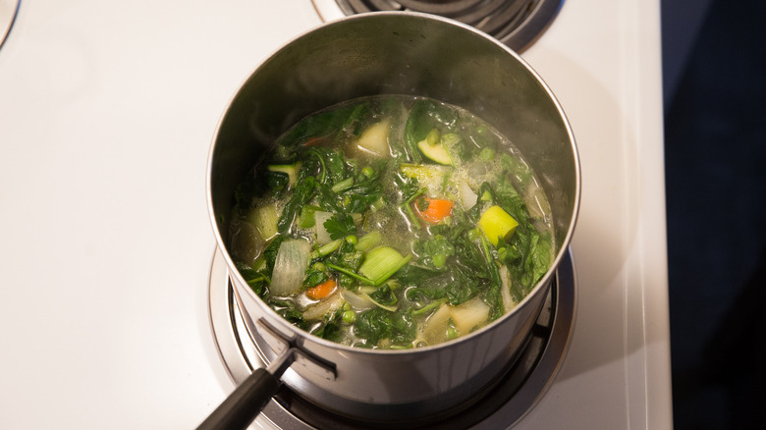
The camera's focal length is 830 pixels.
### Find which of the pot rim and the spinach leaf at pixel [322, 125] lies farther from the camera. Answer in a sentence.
From the camera's viewpoint, the farther of the pot rim and the spinach leaf at pixel [322, 125] is the spinach leaf.

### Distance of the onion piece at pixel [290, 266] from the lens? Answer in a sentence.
Looking through the camera, the onion piece at pixel [290, 266] is about 49.2 cm away.

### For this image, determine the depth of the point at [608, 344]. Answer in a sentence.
The z-distance from the camera to the point at [608, 344] is 47.9 cm.

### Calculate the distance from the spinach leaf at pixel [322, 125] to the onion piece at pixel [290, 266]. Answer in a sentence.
Going straight from the spinach leaf at pixel [322, 125] to the onion piece at pixel [290, 266] covers 10.9 cm.

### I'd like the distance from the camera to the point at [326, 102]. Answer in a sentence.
Along the camera's viewing axis, the point at [326, 102] is 54.8 cm out.

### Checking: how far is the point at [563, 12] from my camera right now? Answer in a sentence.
In camera coordinates, the point at [563, 12] has a depth of 54.1 cm.

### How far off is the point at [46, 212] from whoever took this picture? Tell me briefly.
The depth of the point at [46, 212] is 51.0 cm.

